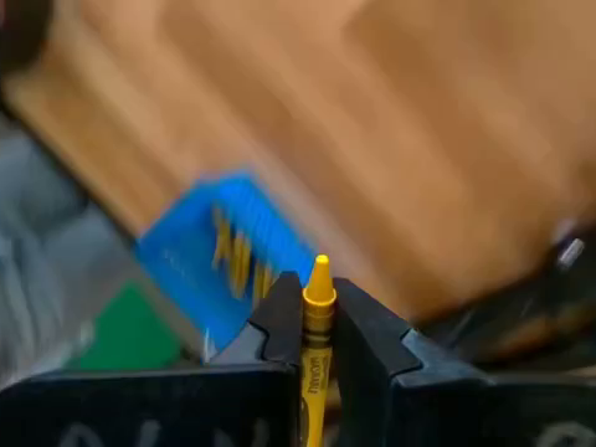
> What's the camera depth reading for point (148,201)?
381 mm
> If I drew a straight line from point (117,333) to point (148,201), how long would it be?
1723 mm
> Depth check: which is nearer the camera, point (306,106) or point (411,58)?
point (411,58)
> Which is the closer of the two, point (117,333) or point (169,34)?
point (169,34)
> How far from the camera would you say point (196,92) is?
303 mm
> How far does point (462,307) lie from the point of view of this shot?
305 mm
